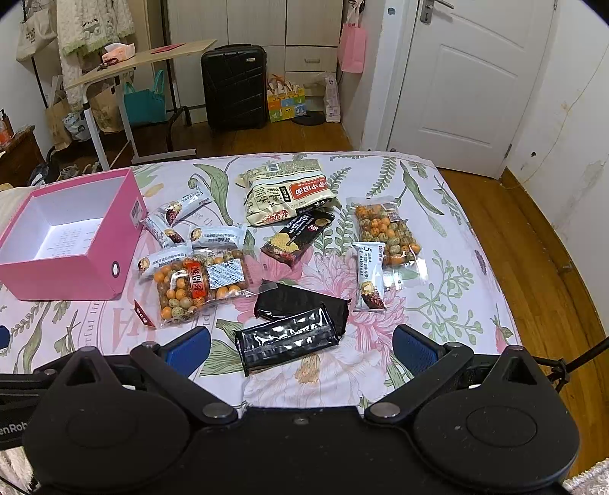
[INFO] depth to the spot at (x=313, y=432) (cm): 5.2
[INFO] the spot at (x=169, y=247) or the spot at (x=441, y=340) in front: spot at (x=441, y=340)
[INFO] distance from camera to the spot at (x=263, y=184) (cm): 48.5
[INFO] range the spot at (x=169, y=247) to the spot at (x=313, y=432) (cm): 44.7
[INFO] estimated depth of the spot at (x=309, y=325) (cm): 33.5
